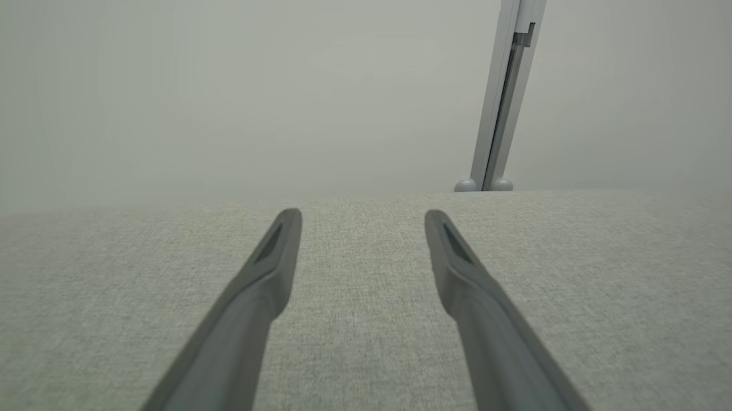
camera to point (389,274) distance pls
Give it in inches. around 7.5 in
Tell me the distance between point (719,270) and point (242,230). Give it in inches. around 12.3 in
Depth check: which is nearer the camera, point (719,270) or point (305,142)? point (719,270)
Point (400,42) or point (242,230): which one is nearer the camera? point (242,230)
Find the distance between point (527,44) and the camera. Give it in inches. around 19.6 in
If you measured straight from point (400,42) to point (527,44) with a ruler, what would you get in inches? around 8.0 in
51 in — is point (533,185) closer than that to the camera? yes
